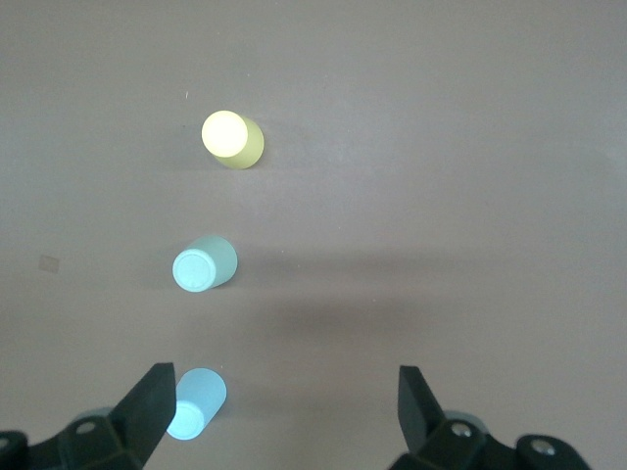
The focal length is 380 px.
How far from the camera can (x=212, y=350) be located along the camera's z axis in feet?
1.901

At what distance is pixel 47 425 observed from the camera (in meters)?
0.595

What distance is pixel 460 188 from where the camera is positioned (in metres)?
0.549

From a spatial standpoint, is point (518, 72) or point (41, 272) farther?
point (41, 272)

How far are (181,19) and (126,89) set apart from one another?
12.6cm

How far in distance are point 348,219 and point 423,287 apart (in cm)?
15.2

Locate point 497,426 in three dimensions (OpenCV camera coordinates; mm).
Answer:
(283, 297, 586)

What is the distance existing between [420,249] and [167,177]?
1.268 ft

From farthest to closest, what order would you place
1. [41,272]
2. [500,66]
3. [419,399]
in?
[41,272], [500,66], [419,399]

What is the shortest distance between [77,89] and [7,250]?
26.3 cm

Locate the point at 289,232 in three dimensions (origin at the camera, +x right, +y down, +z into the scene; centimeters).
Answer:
(-3.9, -0.6, 55.9)

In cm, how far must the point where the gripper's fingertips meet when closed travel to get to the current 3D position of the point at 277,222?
40.4

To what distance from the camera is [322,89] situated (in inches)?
21.12

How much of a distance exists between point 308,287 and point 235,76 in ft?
1.053

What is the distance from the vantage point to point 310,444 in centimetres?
59.4

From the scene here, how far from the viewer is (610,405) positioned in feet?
1.904

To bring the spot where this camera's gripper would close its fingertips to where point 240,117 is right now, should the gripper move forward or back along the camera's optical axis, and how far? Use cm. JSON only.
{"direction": "forward", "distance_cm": 29.8}

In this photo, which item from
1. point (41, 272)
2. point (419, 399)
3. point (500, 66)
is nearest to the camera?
point (419, 399)

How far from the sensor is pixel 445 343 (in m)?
0.573

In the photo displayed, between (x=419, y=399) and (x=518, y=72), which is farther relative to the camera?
(x=518, y=72)

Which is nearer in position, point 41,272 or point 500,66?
point 500,66

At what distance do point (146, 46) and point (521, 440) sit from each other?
61.5cm

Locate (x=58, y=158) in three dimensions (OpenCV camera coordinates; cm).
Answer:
(-37.8, -11.5, 55.0)

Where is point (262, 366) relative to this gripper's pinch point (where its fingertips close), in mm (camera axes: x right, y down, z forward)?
(-72, 140, 417)

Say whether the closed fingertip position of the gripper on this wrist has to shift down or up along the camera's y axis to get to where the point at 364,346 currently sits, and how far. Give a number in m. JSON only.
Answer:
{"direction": "down", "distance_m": 0.107}

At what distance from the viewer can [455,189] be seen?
0.549 metres

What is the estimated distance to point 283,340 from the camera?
1.890 ft
